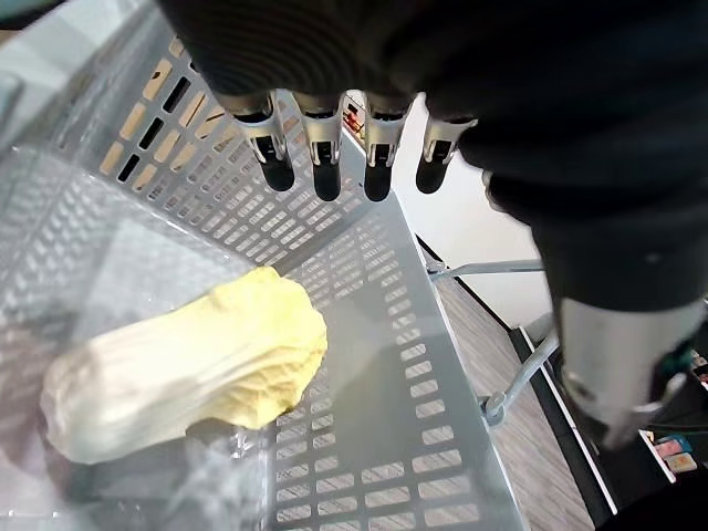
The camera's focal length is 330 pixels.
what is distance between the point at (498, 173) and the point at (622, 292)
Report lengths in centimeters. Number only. 4.4
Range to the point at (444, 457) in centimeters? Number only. 19.8
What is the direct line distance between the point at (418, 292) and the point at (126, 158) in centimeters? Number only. 25.4
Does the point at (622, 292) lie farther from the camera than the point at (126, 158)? no
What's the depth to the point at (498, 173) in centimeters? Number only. 7.8
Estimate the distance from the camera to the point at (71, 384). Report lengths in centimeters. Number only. 15.2
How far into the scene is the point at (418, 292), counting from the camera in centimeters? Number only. 26.5
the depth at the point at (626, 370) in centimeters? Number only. 10.4
